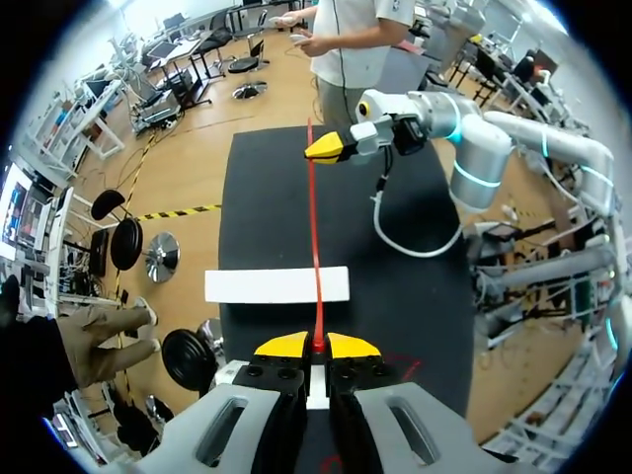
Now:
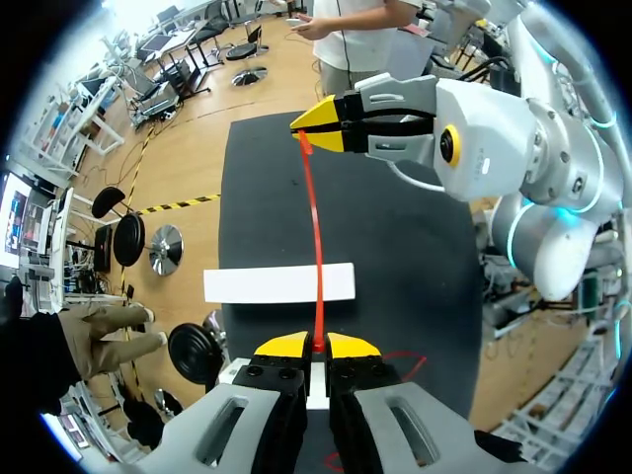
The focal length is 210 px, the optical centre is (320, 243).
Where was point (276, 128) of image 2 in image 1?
[275, 141]
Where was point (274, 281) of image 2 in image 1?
[273, 281]
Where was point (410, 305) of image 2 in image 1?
[403, 309]
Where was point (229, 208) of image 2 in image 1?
[230, 214]
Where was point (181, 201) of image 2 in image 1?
[178, 210]
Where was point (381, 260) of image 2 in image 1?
[375, 266]
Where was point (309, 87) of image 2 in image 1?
[307, 103]
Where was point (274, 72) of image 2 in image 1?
[273, 87]
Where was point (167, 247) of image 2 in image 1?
[163, 254]
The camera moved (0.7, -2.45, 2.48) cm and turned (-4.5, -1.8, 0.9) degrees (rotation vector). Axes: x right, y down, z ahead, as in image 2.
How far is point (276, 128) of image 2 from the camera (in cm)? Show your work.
In image 1: (275, 141)
Lens distortion: too large to triangulate
Depth by eye ≈ 53.0 cm
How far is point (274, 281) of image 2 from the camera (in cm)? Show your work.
In image 1: (273, 281)
Lens distortion: small
Without the rotation = (273, 281) rotated by (4.5, 1.8, -0.9) degrees = (281, 265)
Shift in y = 265 - 281 = -16 px
Pixels from centre = 265 - 243 = 22 px
Depth = (focal length × move down - pixels from centre × move ahead) / shift = (210 × (-2.45) - 22 × 2.48) / (-16) = (-514.5 - 54.56) / (-16) = -569.06 / (-16) = 35.6 cm
